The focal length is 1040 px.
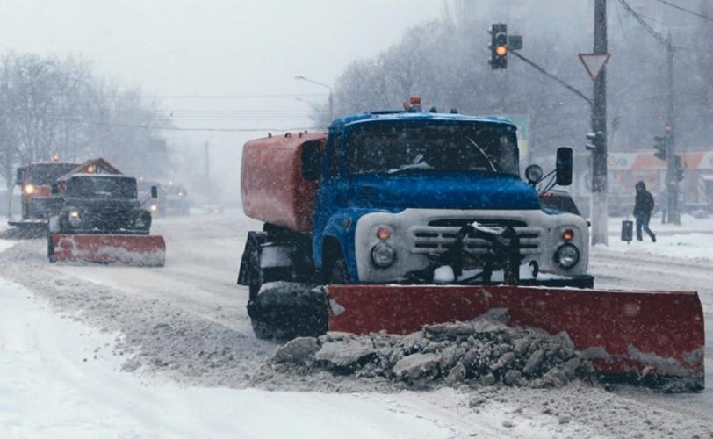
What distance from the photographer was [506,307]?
26.0ft

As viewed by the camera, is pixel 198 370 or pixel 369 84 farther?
pixel 369 84

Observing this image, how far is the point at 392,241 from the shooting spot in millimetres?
8578

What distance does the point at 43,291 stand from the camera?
14.7 m

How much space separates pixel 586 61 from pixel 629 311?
678 inches

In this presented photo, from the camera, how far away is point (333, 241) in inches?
373

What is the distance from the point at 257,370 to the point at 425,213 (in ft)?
6.22

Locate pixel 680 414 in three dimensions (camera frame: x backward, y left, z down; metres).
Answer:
(-6.82, -2.13, 1.28)

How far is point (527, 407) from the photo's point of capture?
682 centimetres

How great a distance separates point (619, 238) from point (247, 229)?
1622 cm

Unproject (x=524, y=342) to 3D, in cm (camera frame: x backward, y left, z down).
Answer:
(-761, -123, 90)

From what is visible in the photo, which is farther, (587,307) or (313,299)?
(313,299)

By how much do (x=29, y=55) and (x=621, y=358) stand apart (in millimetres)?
71559

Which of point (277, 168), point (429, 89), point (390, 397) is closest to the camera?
point (390, 397)

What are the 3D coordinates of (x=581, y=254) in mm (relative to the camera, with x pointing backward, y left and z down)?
(-9109, -1977, 304)

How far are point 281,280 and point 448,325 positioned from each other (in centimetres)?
328

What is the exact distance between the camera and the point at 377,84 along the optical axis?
70062 mm

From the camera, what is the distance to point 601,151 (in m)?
26.4

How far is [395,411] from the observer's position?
683 cm

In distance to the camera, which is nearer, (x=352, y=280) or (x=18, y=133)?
(x=352, y=280)

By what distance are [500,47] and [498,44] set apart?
11 centimetres

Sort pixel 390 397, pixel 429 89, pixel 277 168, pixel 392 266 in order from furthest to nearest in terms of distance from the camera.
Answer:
1. pixel 429 89
2. pixel 277 168
3. pixel 392 266
4. pixel 390 397

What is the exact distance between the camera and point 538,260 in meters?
8.96
